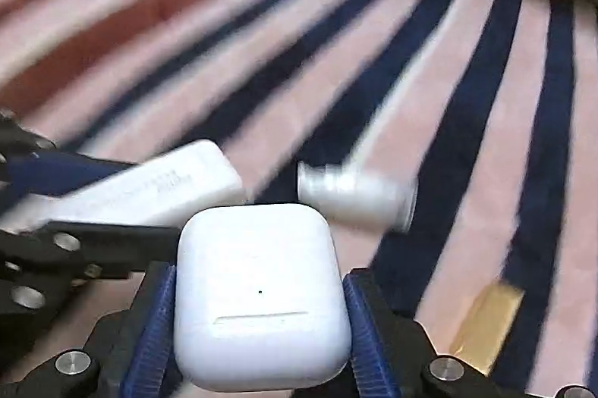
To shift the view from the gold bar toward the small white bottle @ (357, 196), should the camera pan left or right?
left
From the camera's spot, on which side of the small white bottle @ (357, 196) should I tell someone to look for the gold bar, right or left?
right
